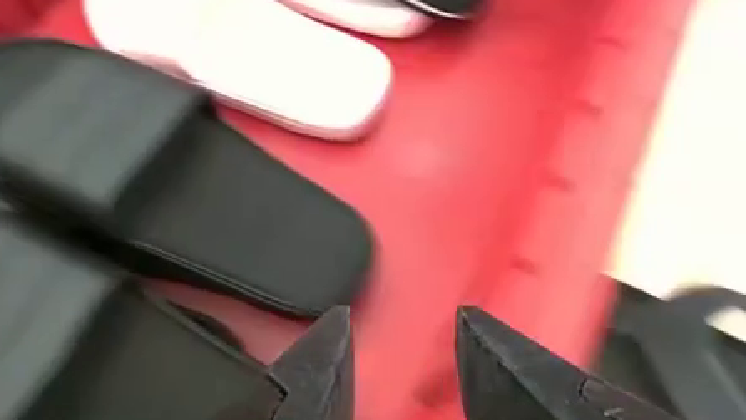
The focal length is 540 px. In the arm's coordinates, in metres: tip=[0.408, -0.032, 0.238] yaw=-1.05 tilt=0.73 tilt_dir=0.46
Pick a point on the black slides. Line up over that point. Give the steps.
Black slides: pixel (134, 174)
Where the gripper would land: (352, 407)
Gap right in the image: about -0.110 m
Gap up in the image: about 0.100 m
Image right, in the arm's axes = (cos(yaw), sin(yaw)) = (cos(-1.05), sin(-1.05)) = (0.498, -0.867)
Image up, in the arm's axes = (-sin(yaw), cos(yaw)) = (0.867, 0.498)
Move = gap right * image right + gap up * image up = -0.110 * (0.498, -0.867) + 0.100 * (0.867, 0.498) = (0.032, 0.145) m
Target = tip + move = (0.408, -0.032) + (0.032, 0.145) = (0.440, 0.113) m
Distance to move = sqrt(0.032^2 + 0.145^2) = 0.148 m
Lined up before the move (within 0.02 m)? 0.148 >= 0.02, so no
